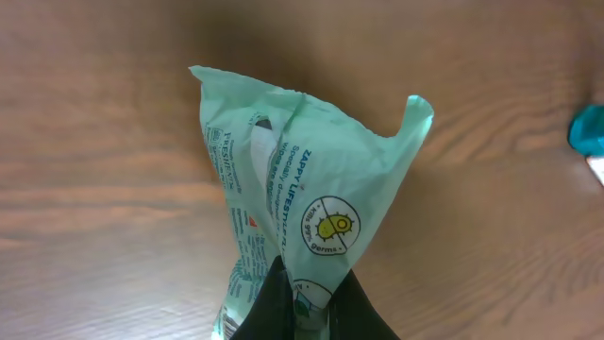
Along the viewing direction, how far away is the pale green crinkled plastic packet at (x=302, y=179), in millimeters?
65 millimeters

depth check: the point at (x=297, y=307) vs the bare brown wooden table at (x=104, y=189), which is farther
The bare brown wooden table at (x=104, y=189)

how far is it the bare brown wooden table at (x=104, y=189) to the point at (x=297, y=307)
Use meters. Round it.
0.20 meters

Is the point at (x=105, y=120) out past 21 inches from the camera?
No

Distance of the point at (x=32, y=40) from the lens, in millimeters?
212 millimeters

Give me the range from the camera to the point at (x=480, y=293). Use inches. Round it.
13 inches

